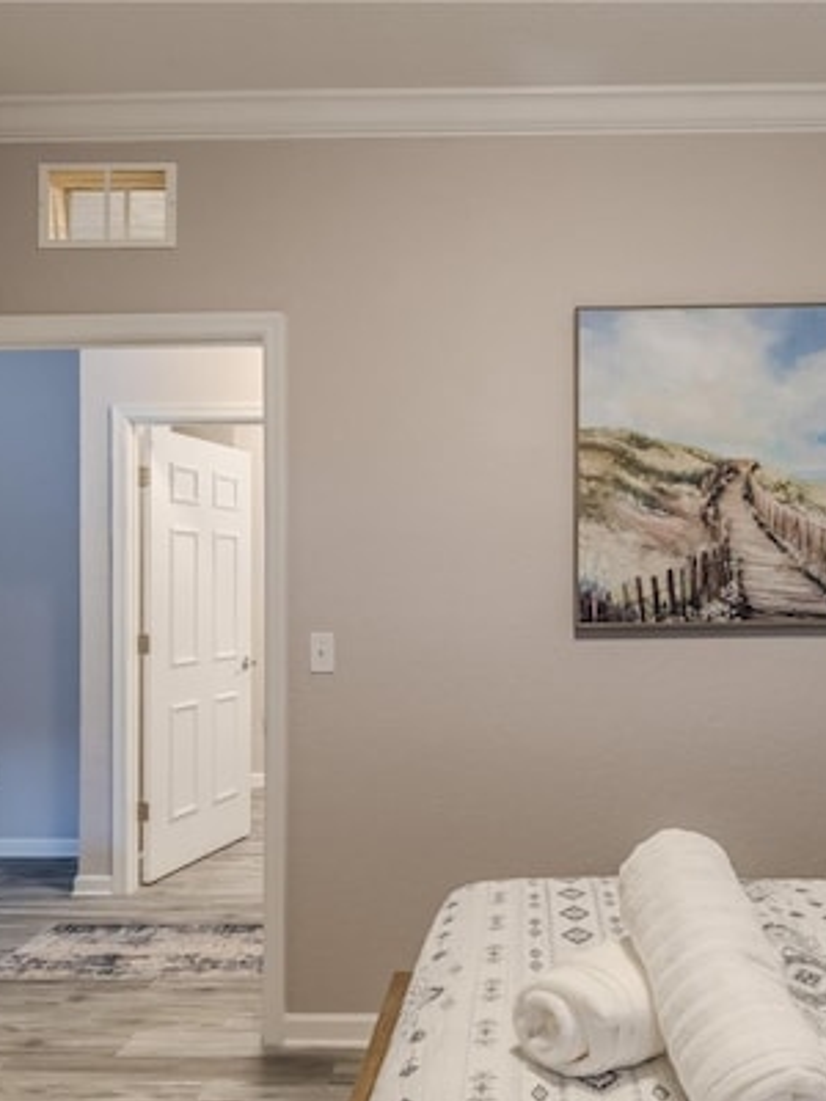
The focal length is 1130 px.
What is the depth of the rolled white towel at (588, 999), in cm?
139.8
